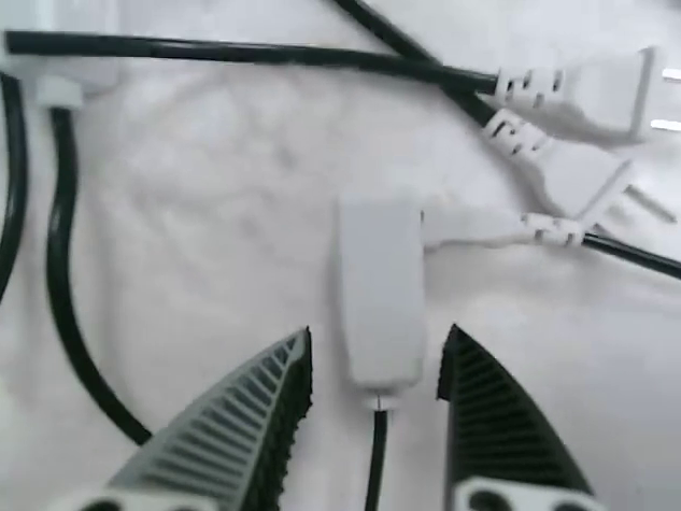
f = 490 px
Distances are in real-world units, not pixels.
point-to-point distance pixel <531, 115>–pixel <97, 433> - 150 millimetres
viewer distance to pixel <535, 426> - 90 millimetres
Distance (pixel <260, 65>, pixel <33, 72>) - 60 millimetres
estimated depth of pixel <260, 65> - 126 millimetres
pixel <274, 311> camera distance - 135 millimetres
pixel <293, 402>-pixel <97, 433> closer to camera - pixel <293, 402>
pixel <33, 72> depth - 126 millimetres
pixel <531, 115> distance to camera - 123 millimetres
